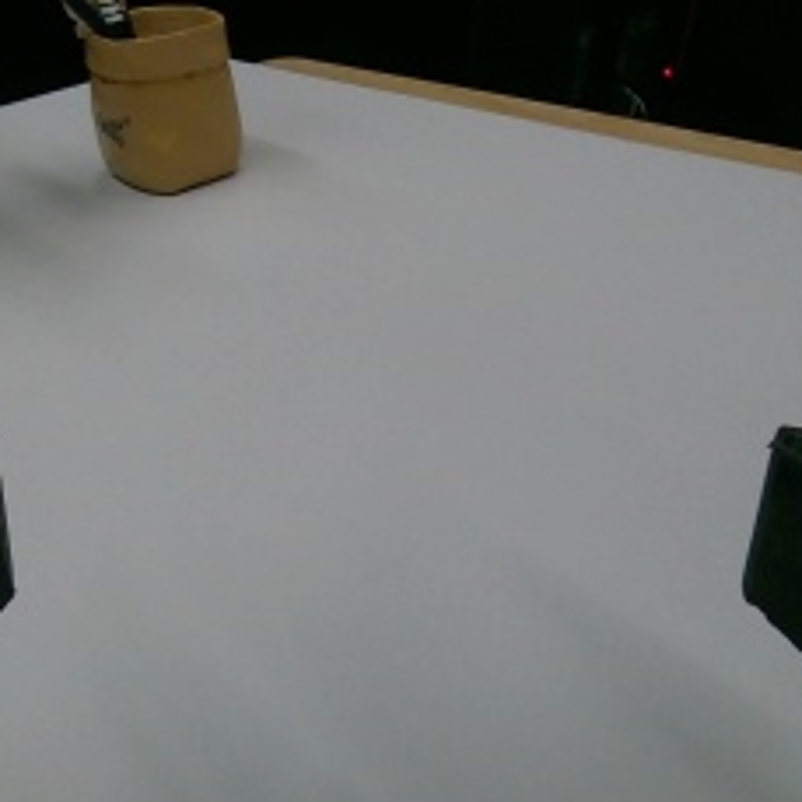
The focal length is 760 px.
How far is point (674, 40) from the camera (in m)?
1.797
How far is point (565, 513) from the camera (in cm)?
19.9
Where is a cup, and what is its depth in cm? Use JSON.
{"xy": [166, 99], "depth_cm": 37.3}
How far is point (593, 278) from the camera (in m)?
0.299
